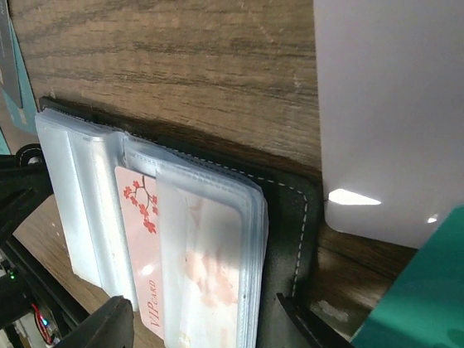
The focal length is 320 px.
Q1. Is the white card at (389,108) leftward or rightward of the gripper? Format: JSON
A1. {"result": "right"}

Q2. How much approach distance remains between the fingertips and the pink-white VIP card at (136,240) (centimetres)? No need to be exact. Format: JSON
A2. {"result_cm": 4}

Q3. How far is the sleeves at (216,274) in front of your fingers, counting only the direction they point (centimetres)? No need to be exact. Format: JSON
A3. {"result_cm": 1}

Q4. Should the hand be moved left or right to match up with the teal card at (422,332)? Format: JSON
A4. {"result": "right"}

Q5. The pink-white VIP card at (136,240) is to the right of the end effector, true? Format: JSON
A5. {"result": false}

